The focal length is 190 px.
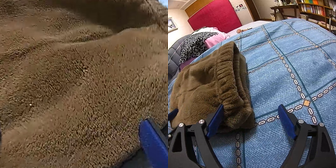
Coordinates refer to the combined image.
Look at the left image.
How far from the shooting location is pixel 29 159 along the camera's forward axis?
0.098m

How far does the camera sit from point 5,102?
0.117m

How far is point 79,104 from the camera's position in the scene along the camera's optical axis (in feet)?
0.403

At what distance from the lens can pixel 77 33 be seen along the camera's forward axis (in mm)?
167

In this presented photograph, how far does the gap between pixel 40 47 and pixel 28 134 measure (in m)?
0.068

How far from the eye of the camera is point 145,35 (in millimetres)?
173

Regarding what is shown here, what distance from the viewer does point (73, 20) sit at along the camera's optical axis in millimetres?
177

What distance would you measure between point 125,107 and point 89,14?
10.6 cm

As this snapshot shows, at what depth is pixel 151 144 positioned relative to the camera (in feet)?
0.316

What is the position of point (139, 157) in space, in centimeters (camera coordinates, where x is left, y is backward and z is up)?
(-5.0, -15.8, -6.5)

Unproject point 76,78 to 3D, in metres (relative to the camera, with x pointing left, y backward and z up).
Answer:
(0.005, -0.134, 0.004)

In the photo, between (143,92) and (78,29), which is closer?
(143,92)

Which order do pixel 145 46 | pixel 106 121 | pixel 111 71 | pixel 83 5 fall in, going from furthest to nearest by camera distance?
pixel 83 5
pixel 145 46
pixel 111 71
pixel 106 121

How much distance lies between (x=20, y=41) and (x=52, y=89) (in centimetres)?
5.1

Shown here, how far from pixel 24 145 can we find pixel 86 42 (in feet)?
0.309

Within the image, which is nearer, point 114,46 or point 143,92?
point 143,92

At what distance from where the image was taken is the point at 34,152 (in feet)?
0.332
